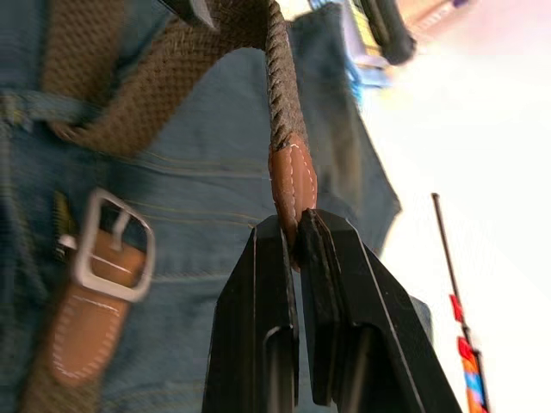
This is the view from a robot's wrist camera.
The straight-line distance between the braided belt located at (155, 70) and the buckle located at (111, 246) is 8.5 centimeters.
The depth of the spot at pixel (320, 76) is 35.5 centimeters.
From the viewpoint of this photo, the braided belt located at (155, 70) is 14.7 centimeters away.
